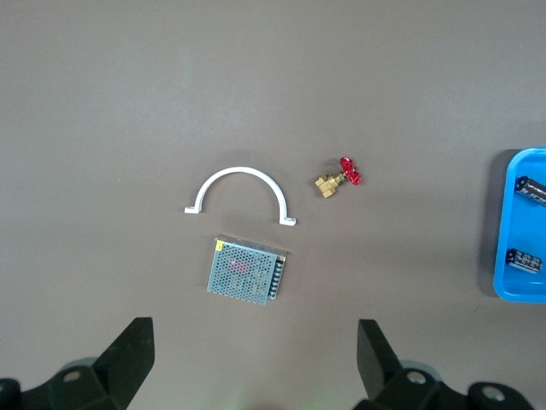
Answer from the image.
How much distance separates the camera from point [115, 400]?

I'd estimate 120 mm.

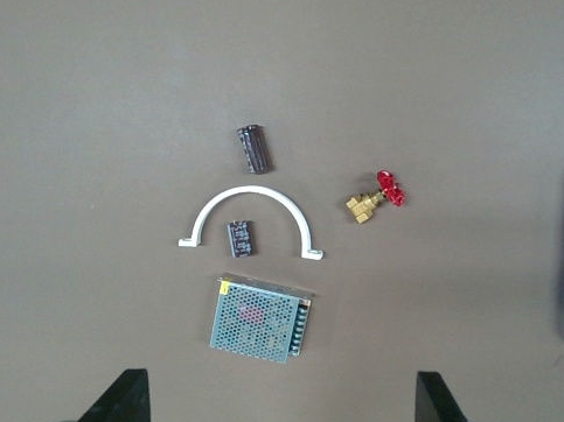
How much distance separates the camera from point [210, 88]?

I'd estimate 628 mm.

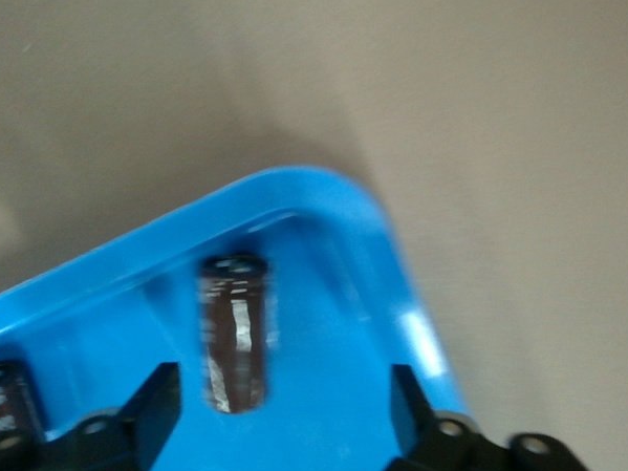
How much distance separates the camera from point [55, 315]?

I'd estimate 180 mm.

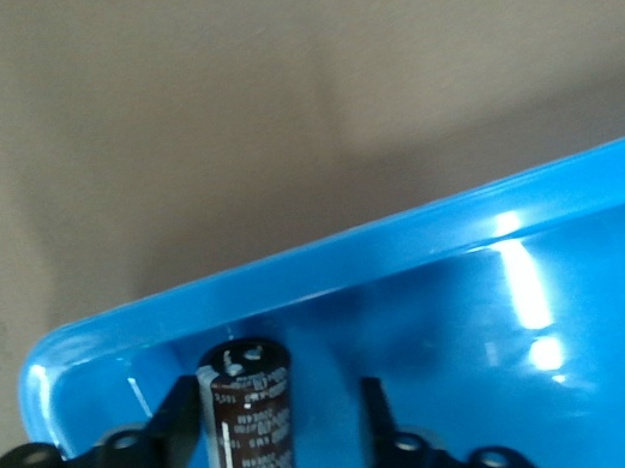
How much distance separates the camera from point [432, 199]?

I'd estimate 142 mm.

